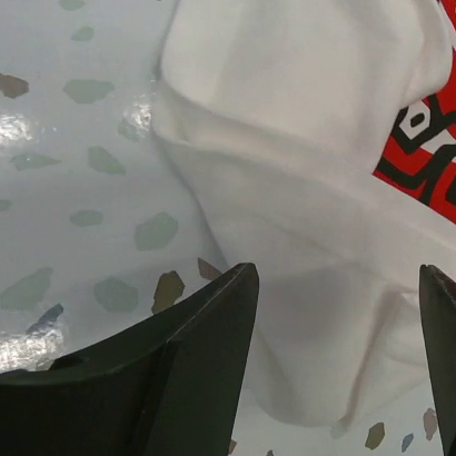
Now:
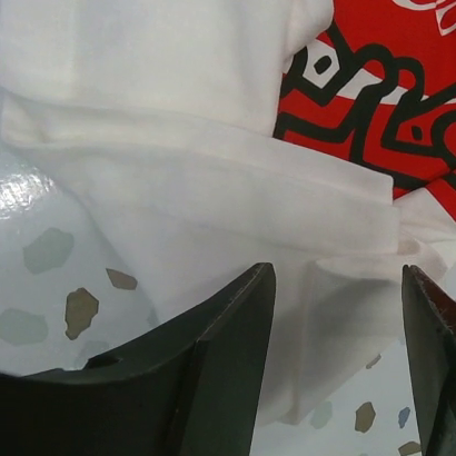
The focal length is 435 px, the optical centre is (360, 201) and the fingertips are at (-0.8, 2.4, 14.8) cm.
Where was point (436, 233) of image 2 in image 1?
out of view
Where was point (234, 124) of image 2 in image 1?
[345, 158]
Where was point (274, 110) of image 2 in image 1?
[380, 153]
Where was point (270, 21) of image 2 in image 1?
[397, 80]
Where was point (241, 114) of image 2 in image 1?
[351, 150]
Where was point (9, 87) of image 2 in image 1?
[172, 85]
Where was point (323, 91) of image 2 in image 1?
[411, 142]
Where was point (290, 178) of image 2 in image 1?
[390, 218]
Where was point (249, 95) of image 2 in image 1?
[361, 136]
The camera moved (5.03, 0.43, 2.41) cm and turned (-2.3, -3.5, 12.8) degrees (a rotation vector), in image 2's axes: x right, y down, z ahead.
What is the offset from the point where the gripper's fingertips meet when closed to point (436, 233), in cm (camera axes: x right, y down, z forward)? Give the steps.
Match in image 1: out of view, so can't triangulate
Depth ≈ 20.9 cm
Right of the camera = (x − centre x) × depth ÷ focal length = (436 − 360) × 20.9 ÷ 435 = 3.7 cm
Down from the camera = (y − centre y) × depth ÷ focal length = (233 − 201) × 20.9 ÷ 435 = 1.5 cm
Offset = (right, down, depth) − fingertips = (3.7, 1.5, 20.9) − (-0.8, 2.4, 14.8) = (4.5, -0.9, 6.1) cm
Between the fingers? no
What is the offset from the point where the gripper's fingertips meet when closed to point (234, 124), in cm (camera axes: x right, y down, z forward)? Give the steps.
Match in image 1: (345, 158)
Lens distortion: small
Corrected for the turn = (345, 158) rotated by (2.3, 3.5, -12.8) degrees = (360, 142)
Disparity in x = 360 − 234 = 126 px
Pixels from centre = 360 − 360 = 0 px
Depth = (focal length × move right − pixels from centre × move ahead) ÷ disparity = (435 × 5.03 − 0 × 2.41) ÷ 126 = (2188.05 − 0) ÷ 126 = 2188.05 ÷ 126 = 17.4 cm
Right of the camera = (x − centre x) × depth ÷ focal length = (234 − 360) × 17.4 ÷ 435 = -5.0 cm
Down from the camera = (y − centre y) × depth ÷ focal length = (124 − 201) × 17.4 ÷ 435 = -3.1 cm
Offset = (right, down, depth) − fingertips = (-5.0, -3.1, 17.4) − (-0.8, 2.4, 14.8) = (-4.2, -5.5, 2.6) cm
Between the fingers? no
